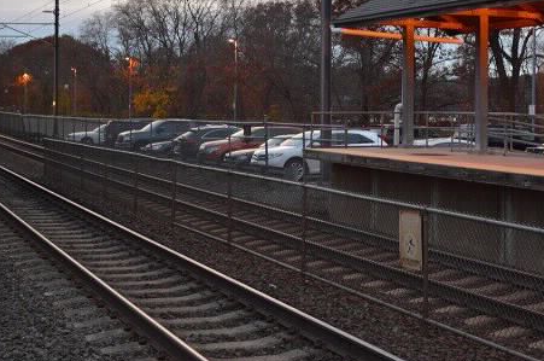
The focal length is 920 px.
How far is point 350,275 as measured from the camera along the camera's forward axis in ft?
40.6

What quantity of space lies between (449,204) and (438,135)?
690 inches

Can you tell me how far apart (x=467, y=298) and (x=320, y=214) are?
782 centimetres

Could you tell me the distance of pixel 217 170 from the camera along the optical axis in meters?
15.3

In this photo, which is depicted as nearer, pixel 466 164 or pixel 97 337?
pixel 97 337

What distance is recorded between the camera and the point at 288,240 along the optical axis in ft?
48.1

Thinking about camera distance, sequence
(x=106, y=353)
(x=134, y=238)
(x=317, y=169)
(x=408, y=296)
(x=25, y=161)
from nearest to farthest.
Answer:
(x=106, y=353) → (x=408, y=296) → (x=134, y=238) → (x=317, y=169) → (x=25, y=161)

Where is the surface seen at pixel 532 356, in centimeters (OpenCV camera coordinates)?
(226, 152, 801)

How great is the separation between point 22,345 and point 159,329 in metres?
1.34

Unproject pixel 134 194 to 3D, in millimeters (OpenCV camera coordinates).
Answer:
(-2939, 288, 20247)

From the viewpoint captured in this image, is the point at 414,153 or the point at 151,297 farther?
the point at 414,153

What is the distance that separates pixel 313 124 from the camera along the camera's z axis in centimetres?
2146

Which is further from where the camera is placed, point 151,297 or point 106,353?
point 151,297

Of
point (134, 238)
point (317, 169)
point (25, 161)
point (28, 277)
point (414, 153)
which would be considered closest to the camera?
point (28, 277)

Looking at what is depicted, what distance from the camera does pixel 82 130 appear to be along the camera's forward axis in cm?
4112

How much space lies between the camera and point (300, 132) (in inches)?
1058

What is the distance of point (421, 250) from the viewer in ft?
31.0

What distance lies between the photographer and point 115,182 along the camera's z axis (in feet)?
72.0

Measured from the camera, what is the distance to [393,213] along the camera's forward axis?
15.5 m

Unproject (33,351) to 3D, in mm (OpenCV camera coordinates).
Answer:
(-2249, 1605, 9145)

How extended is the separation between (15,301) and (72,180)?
1491cm

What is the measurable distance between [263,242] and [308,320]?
6282 mm

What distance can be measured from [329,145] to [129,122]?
538 inches
